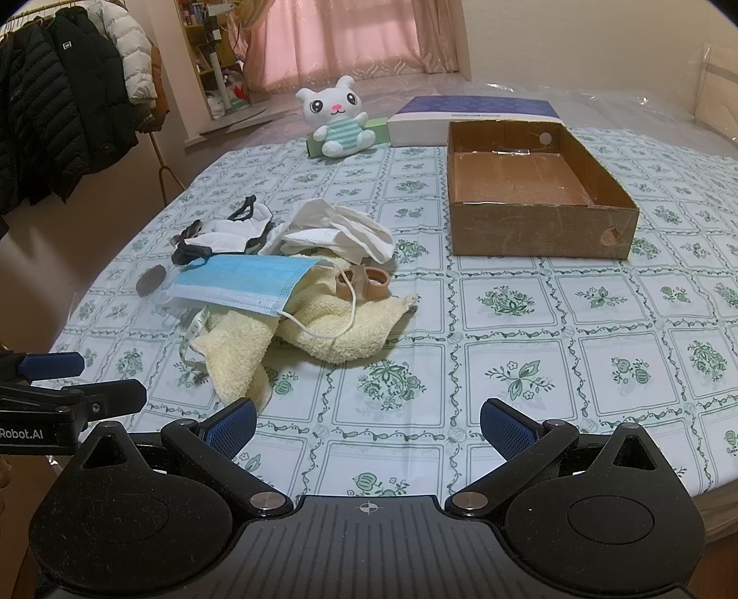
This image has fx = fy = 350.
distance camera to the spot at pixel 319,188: 553 mm
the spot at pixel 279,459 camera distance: 237 mm
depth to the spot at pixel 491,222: 326 mm
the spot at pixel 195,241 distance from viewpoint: 387 mm
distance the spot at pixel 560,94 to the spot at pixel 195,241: 1333 mm
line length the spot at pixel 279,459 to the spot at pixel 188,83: 2039 mm
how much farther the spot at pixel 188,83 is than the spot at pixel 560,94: 434 mm
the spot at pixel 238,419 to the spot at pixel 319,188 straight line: 505 mm
